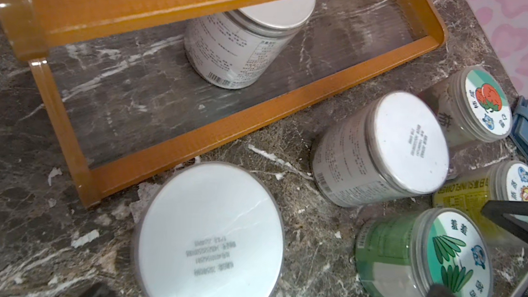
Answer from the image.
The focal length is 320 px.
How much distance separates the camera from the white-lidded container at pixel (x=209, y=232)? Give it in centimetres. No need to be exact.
18 centimetres, roughly.
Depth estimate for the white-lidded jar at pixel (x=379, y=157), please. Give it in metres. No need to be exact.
It's roughly 0.25 metres from the lens.
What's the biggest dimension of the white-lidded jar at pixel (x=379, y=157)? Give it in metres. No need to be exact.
Maybe 0.12 metres.
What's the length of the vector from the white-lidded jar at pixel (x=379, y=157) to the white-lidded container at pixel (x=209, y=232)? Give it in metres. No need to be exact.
About 0.15 metres, straight-line.
